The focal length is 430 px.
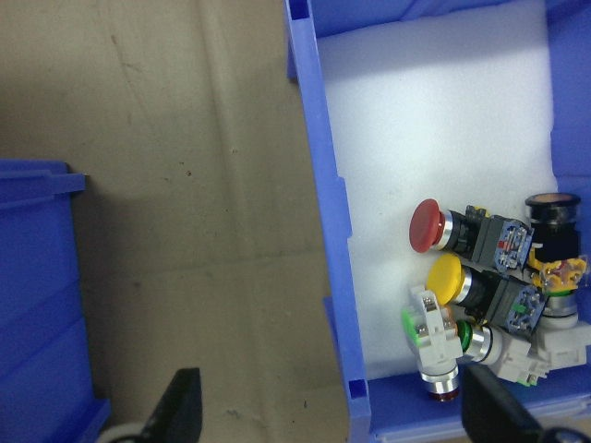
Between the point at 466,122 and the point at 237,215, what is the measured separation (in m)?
0.191

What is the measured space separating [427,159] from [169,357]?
26.4 cm

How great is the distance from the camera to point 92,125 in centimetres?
33.0

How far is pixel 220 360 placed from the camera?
359 mm

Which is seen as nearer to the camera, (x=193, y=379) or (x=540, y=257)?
(x=193, y=379)

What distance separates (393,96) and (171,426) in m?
0.276

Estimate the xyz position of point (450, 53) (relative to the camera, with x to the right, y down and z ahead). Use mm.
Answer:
(112, -125, 318)

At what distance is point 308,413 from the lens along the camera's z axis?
368mm

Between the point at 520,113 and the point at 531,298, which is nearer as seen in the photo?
the point at 531,298

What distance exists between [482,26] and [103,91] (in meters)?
0.290

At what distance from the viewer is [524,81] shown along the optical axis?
323 millimetres

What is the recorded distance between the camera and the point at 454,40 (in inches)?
12.46

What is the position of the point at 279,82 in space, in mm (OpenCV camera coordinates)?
(-15, -107, 330)

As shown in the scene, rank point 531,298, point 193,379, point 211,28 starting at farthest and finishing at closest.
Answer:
point 211,28
point 531,298
point 193,379

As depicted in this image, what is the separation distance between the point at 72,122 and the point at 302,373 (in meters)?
0.274

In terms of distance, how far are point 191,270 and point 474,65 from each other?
271mm

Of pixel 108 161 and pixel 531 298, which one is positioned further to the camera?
pixel 108 161

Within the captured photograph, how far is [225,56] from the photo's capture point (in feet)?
1.070

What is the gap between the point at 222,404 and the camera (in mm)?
364

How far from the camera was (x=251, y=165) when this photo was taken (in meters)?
0.338

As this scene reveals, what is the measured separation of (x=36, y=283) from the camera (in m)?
0.279

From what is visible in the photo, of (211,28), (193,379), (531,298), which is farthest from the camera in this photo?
(211,28)

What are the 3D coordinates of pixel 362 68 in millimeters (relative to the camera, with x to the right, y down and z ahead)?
(47, -113, 317)
